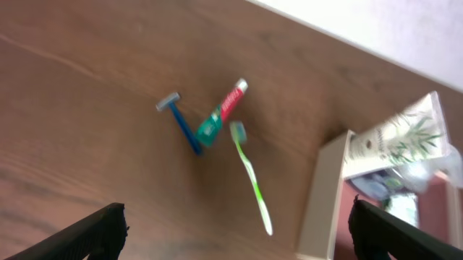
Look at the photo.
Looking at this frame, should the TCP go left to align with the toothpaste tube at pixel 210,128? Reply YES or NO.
YES
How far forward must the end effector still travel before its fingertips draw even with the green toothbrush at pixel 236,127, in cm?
Ignoring sideways offset, the green toothbrush is ahead of the fingertips along the gripper's axis by 30.6 cm.
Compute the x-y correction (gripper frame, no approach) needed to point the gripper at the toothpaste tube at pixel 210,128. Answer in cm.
The sideways and vertical offset from the gripper's axis to the toothpaste tube at pixel 210,128 is 4.0 cm left and 10.4 cm down.
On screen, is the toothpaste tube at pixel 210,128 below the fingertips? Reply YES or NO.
NO.
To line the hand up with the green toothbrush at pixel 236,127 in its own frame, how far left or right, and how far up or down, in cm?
Aligning the claw with the green toothbrush at pixel 236,127 in the end effector's frame takes 0.6 cm right and 10.7 cm down.
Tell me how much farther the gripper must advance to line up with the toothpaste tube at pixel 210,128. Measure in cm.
The fingertips would draw even with the toothpaste tube at pixel 210,128 after a forward move of 29.5 cm.
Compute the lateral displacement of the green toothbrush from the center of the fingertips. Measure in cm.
The arm's lateral step to align the jaws with the green toothbrush is 0.6 cm right.
